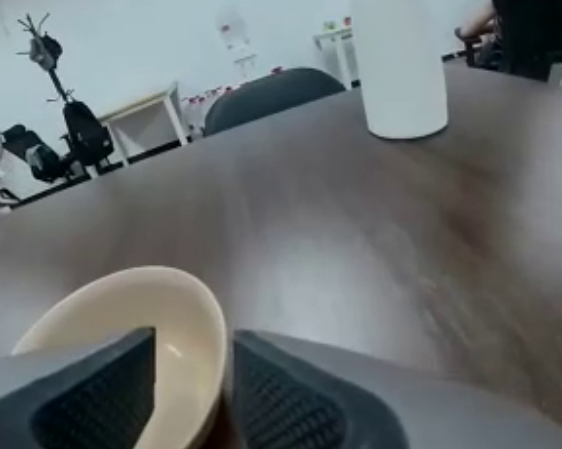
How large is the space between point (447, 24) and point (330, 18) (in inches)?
60.05

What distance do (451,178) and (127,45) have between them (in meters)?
3.172

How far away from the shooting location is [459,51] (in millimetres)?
3167

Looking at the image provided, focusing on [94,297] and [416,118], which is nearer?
[94,297]

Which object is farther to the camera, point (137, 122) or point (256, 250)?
point (137, 122)

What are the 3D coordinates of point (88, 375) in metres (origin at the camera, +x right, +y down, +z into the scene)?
(-0.046, 0.041, 0.062)

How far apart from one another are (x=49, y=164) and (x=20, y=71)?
3.944ft

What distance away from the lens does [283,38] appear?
2.662 meters

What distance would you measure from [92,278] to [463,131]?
38.9 centimetres

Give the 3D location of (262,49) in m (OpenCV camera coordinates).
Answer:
(-0.114, -1.733, 2.670)

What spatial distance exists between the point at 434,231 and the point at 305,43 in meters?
3.128

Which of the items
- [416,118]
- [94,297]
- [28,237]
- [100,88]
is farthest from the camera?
[100,88]

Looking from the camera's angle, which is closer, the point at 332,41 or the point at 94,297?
the point at 94,297

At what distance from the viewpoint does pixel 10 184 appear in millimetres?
2607

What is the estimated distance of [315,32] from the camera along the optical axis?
2700 millimetres

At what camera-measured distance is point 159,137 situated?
9.661ft

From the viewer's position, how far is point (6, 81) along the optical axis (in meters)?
2.099

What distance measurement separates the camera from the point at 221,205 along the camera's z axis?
28.7 cm

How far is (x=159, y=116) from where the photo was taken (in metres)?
2.825

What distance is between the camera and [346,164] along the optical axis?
0.295m

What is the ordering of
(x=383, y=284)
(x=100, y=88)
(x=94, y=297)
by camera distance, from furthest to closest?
(x=100, y=88)
(x=383, y=284)
(x=94, y=297)

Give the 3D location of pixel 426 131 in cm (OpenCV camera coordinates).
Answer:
(15.2, -9.0, 29.5)

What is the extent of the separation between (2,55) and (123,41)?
149.0 cm
